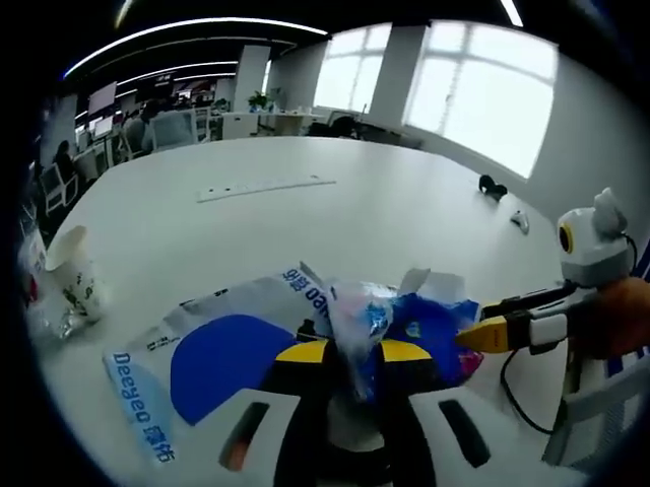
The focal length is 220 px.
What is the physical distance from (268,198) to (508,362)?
0.425 metres

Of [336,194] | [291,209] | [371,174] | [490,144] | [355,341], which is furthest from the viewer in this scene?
[490,144]

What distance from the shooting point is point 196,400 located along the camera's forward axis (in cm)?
9.0

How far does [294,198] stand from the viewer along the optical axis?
1.196ft

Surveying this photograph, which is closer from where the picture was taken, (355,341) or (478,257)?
(355,341)

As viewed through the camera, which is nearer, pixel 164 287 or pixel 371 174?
pixel 164 287

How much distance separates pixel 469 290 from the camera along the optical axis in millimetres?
259

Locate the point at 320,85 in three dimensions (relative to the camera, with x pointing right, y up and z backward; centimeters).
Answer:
(-51.7, 334.4, -340.5)

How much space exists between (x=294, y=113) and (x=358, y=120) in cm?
99.1

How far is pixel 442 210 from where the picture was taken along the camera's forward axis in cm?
47.7

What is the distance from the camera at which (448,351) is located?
0.144 m

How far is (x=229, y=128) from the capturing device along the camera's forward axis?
7.328 ft

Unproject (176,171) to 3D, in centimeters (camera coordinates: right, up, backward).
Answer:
(-43.3, 20.0, -39.4)

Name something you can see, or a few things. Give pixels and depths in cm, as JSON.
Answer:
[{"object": "blue plastic pack", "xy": [420, 326], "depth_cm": 14.7}, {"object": "white bench", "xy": [306, 212], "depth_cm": 33.2}]

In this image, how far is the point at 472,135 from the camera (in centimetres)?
182.9

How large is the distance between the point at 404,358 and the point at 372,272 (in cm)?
16.6

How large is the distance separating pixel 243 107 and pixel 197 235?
5109 mm

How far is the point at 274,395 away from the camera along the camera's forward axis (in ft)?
0.201
